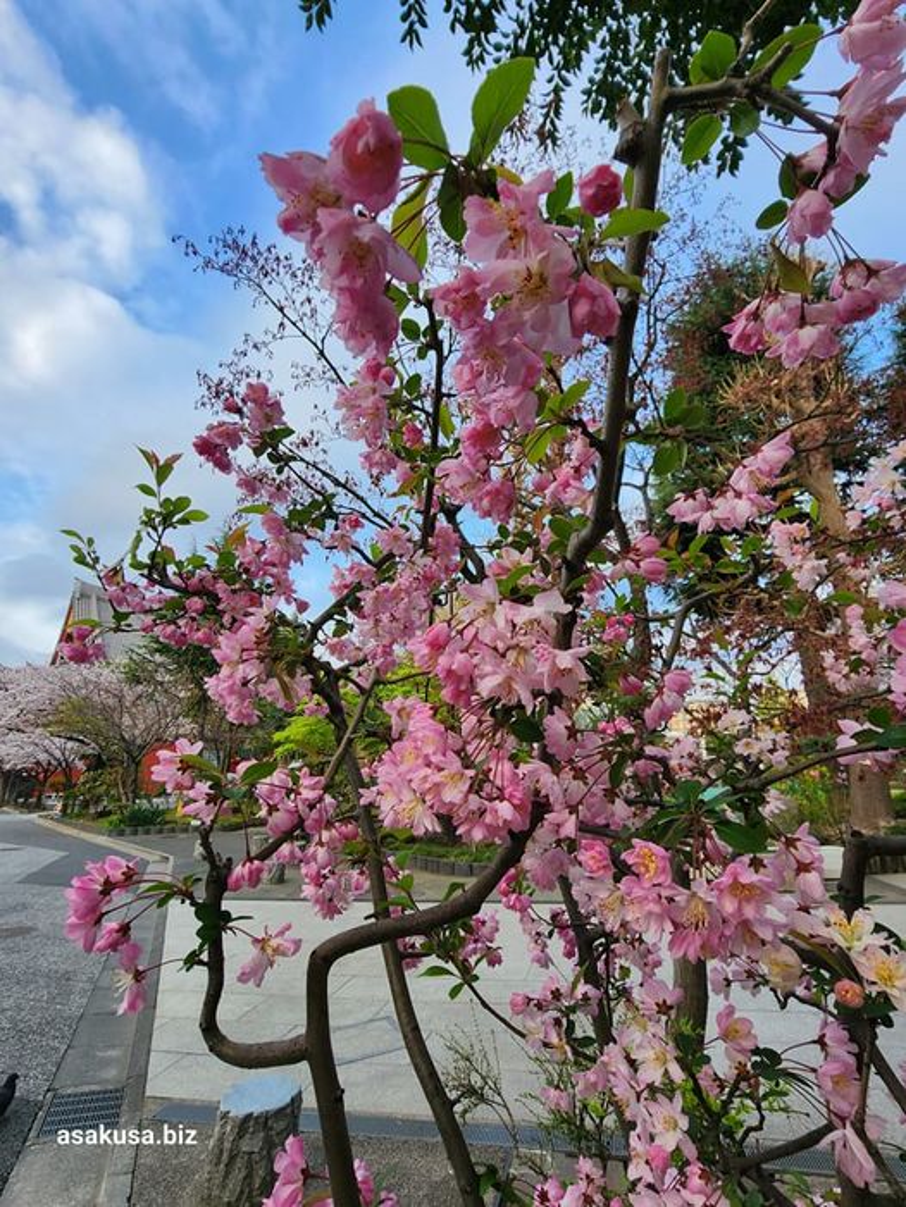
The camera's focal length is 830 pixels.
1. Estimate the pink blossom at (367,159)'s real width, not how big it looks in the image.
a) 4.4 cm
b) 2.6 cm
b)
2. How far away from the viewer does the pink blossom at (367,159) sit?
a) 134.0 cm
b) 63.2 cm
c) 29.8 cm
c)
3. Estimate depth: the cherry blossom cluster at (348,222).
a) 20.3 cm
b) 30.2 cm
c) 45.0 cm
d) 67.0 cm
b)
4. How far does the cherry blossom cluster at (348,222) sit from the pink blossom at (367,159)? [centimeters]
2.3 cm.
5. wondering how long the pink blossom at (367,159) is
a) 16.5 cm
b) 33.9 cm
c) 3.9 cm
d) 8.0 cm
c)
